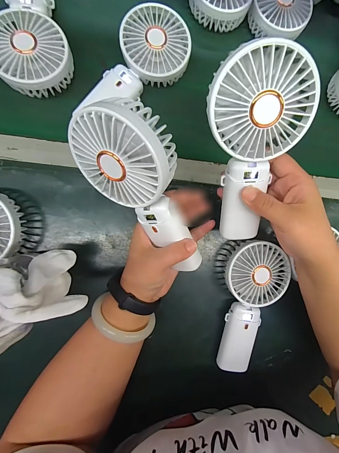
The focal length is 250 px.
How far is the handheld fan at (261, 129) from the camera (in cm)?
23.9
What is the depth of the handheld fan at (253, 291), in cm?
34.9
